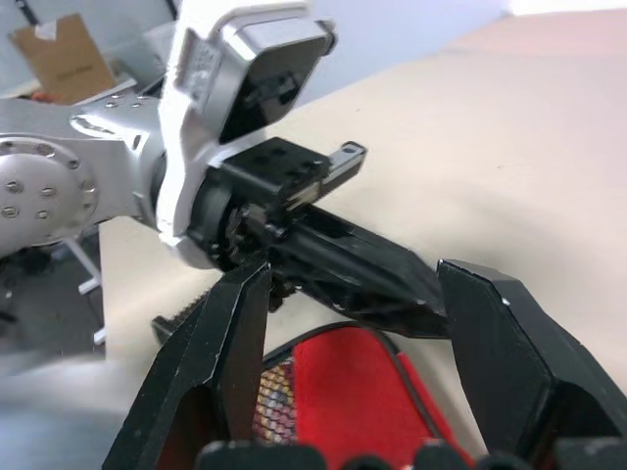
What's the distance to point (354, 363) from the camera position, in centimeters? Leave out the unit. 17.6
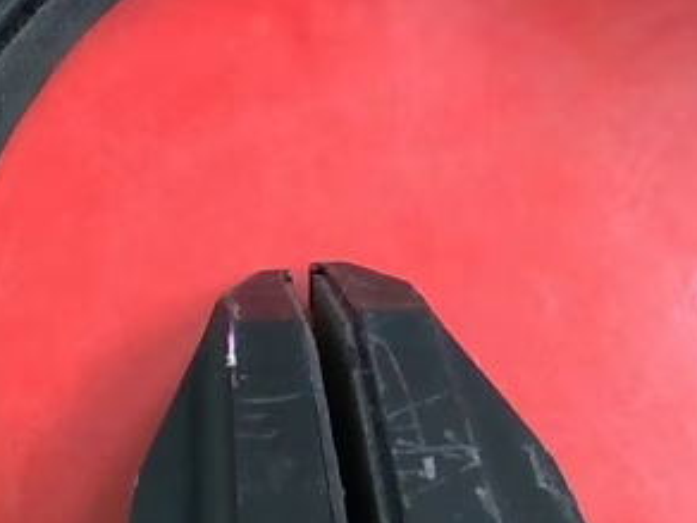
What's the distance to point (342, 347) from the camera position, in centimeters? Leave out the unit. 7.8
